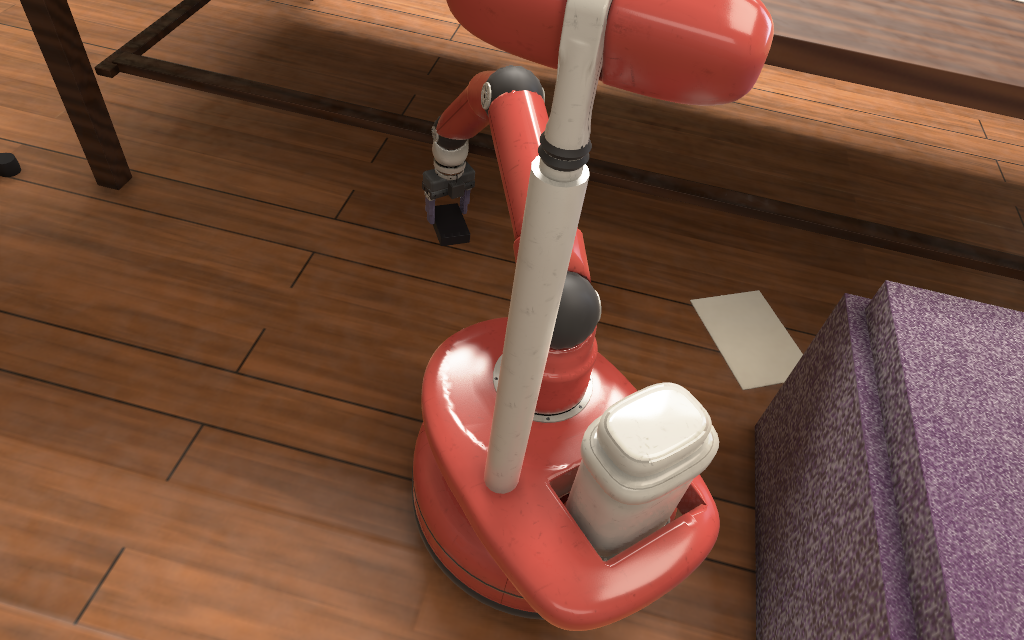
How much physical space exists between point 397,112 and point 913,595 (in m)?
1.833

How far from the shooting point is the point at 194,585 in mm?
1154

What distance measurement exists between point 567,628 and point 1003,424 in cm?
65.1

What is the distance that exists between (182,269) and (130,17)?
1274mm

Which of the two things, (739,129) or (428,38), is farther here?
(428,38)

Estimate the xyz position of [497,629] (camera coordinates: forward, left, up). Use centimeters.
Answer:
(116.0, 2.4, -51.9)

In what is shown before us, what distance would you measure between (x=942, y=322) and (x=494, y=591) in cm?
81.3

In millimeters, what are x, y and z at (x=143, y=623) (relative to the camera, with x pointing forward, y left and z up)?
(1108, 590, -486)

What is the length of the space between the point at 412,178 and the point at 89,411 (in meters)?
0.984

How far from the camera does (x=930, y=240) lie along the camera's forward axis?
149.5 cm

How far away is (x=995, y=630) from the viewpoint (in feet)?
2.441

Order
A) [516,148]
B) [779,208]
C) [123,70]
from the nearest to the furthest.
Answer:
[516,148] < [779,208] < [123,70]

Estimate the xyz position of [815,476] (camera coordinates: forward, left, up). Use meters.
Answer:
(1.115, -0.490, -0.252)

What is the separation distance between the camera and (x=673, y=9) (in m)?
0.478

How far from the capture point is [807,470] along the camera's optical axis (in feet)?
3.783

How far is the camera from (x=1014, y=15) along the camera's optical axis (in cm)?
124.3

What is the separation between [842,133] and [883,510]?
5.901 ft

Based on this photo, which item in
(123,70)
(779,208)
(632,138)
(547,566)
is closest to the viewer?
(547,566)

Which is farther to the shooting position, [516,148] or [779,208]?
[779,208]

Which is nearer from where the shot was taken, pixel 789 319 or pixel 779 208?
pixel 779 208

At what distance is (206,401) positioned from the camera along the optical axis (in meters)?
1.389

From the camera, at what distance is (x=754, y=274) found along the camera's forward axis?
1.820 meters

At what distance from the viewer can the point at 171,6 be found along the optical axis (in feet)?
7.944
